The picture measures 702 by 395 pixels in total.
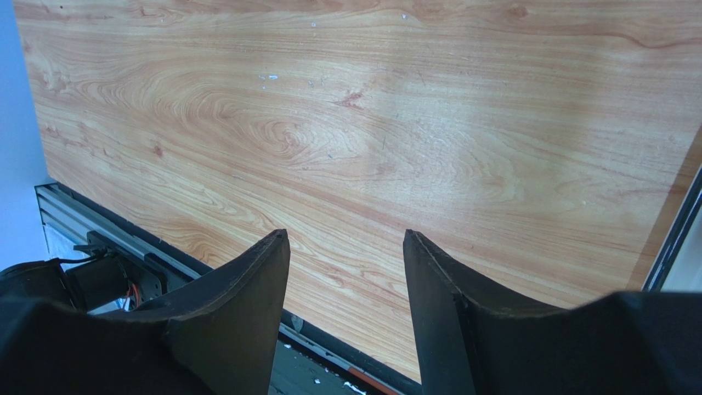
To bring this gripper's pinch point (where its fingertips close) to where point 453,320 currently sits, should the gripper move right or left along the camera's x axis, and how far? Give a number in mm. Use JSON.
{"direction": "right", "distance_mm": 24}

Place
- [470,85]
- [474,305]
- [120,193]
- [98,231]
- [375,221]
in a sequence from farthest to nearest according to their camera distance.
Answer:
[98,231] → [120,193] → [375,221] → [470,85] → [474,305]

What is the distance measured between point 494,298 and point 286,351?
12.65 inches

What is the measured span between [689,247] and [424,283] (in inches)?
5.42

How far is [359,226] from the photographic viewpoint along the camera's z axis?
0.269m

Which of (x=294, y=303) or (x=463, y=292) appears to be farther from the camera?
(x=294, y=303)

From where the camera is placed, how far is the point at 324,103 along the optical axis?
25.9 centimetres

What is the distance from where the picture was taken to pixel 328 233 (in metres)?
0.288

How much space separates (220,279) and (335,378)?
276mm

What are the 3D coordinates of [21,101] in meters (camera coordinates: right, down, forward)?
(-0.550, -0.161, 0.592)

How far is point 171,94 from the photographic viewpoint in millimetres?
359

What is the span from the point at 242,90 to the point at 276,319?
0.763 ft

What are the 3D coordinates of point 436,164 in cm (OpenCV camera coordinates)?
(5.7, -2.0, 22.5)

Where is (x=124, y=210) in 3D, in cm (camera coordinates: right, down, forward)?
(-30.2, 2.0, 47.8)

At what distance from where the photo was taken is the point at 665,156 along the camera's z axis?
163mm

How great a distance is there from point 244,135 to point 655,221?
28.9 centimetres

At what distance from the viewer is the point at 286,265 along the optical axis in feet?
0.476

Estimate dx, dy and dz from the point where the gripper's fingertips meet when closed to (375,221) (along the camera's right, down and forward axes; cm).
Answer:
(2.2, 0.2, 11.1)

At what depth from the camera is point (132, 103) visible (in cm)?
40.3

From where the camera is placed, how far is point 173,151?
0.380 metres

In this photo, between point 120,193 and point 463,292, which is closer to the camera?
point 463,292

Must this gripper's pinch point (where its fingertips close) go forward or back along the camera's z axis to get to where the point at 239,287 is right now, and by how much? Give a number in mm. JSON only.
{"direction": "back", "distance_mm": 64}

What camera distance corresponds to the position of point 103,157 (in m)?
0.475

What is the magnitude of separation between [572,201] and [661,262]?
45 millimetres

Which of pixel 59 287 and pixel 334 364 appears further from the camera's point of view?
pixel 59 287

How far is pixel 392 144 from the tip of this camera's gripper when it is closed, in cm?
10.7

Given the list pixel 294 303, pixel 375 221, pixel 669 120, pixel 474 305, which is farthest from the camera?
pixel 294 303
